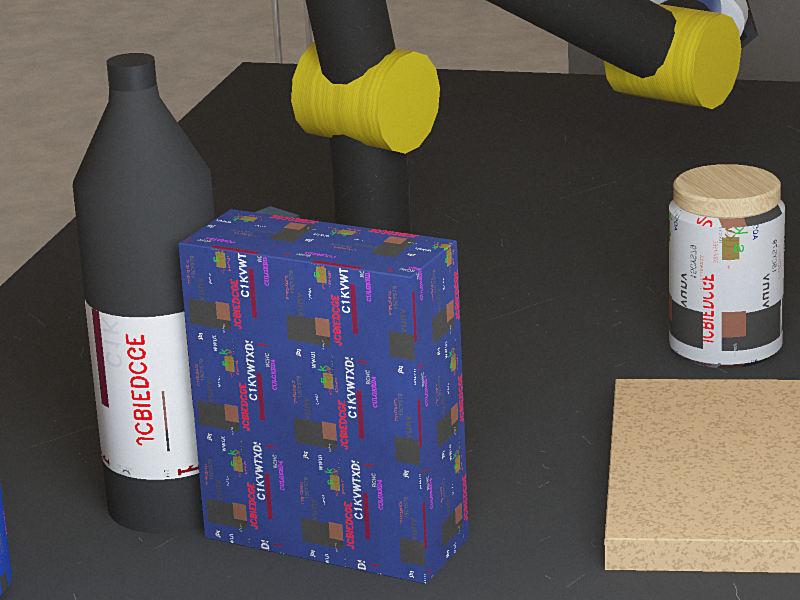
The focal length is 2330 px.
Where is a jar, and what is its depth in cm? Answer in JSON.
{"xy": [726, 265], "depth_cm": 168.8}
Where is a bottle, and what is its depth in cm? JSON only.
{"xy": [141, 298], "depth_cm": 146.6}
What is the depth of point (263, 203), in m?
2.095
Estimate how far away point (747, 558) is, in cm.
144.4
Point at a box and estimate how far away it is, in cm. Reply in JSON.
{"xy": [328, 391], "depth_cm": 143.1}
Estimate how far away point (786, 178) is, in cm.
209.1
